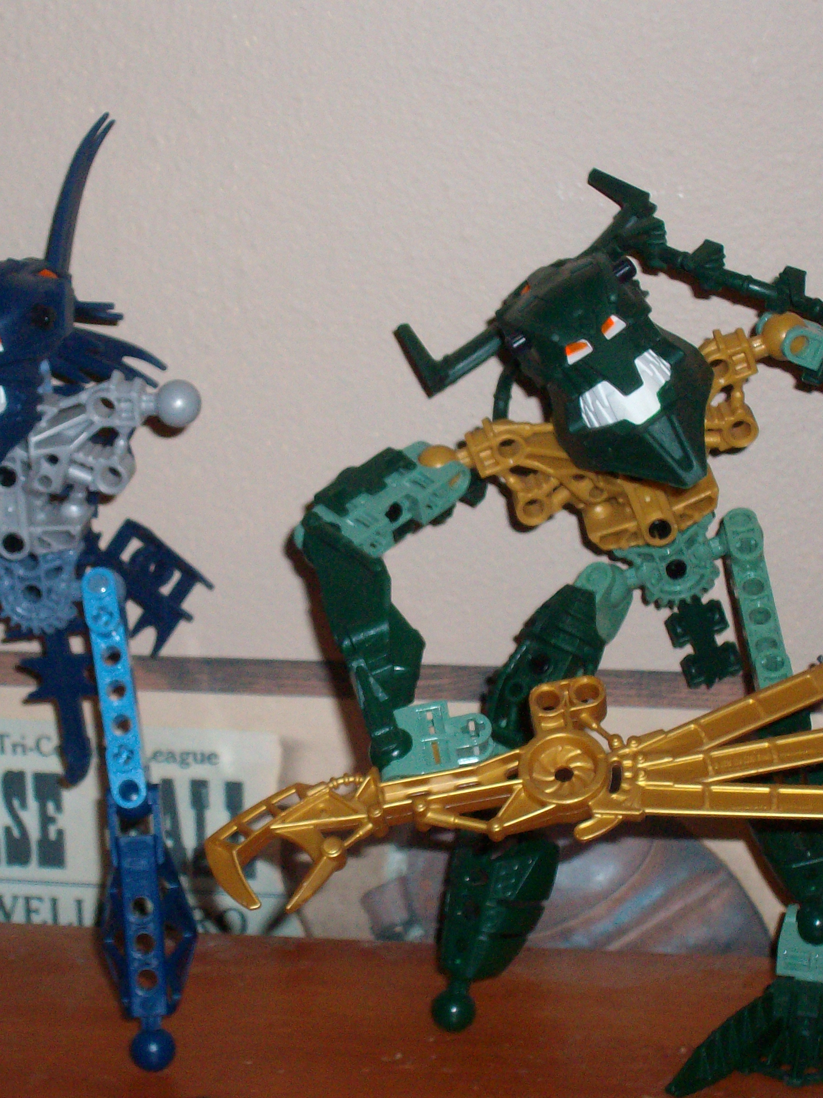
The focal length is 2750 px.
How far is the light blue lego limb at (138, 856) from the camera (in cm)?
61.4
